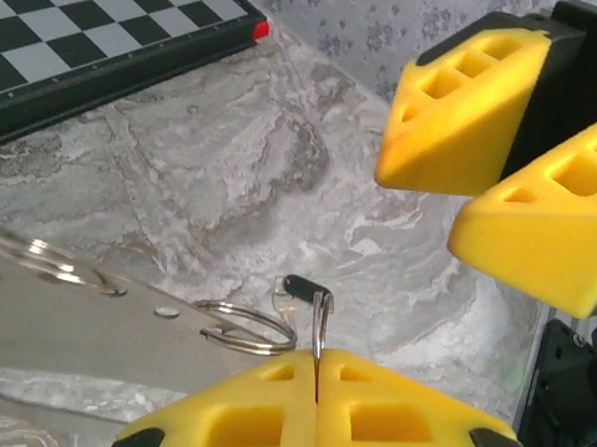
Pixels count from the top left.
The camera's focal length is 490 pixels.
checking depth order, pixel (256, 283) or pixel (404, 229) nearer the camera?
pixel (256, 283)

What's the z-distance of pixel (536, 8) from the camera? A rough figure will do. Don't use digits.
fifty-seven centimetres

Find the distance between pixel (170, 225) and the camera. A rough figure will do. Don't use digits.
forty-three centimetres

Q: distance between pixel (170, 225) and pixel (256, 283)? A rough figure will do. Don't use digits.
nine centimetres

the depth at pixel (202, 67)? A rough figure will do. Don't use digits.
fifty-six centimetres

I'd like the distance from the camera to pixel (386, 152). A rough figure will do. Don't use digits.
thirteen centimetres

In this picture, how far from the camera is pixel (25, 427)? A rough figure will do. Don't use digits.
thirty-two centimetres

